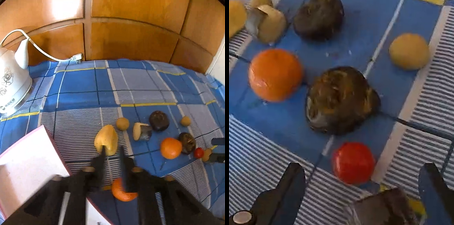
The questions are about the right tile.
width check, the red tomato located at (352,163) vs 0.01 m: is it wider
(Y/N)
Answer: Y
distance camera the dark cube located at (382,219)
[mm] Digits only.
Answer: 114
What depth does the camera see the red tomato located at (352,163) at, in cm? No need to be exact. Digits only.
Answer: 14
